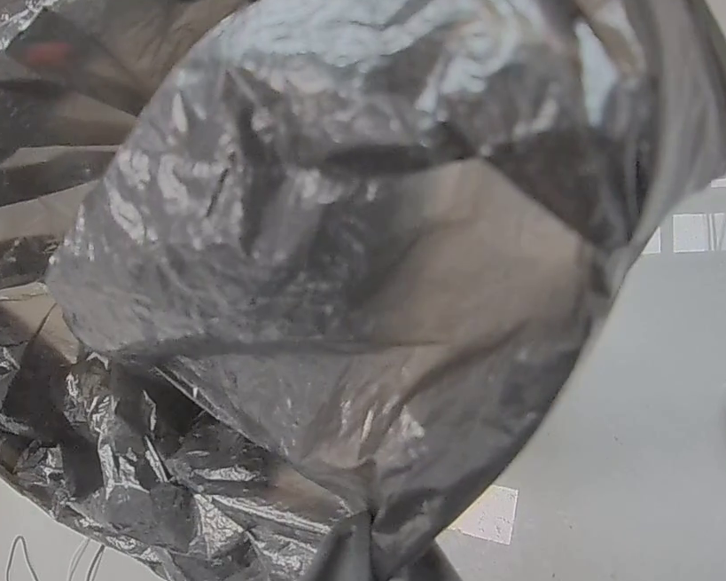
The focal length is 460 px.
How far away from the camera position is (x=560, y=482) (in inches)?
12.51

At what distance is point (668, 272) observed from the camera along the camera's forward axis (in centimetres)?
31.3

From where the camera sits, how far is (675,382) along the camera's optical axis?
29.1 cm

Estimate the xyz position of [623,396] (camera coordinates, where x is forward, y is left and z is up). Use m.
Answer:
(0.310, -0.194, -0.080)

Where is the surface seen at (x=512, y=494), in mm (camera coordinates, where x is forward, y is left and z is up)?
(336, -118, -161)

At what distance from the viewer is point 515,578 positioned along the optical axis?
1.027ft

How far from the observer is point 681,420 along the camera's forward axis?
281 mm

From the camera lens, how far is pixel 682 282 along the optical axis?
12.03 inches

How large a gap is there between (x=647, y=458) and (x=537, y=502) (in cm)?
8.9

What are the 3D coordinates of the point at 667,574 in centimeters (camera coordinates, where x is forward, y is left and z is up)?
(25.4, -21.2, -20.0)

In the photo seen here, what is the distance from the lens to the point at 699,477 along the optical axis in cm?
26.3

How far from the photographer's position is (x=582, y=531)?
0.976 ft

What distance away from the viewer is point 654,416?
0.961 ft
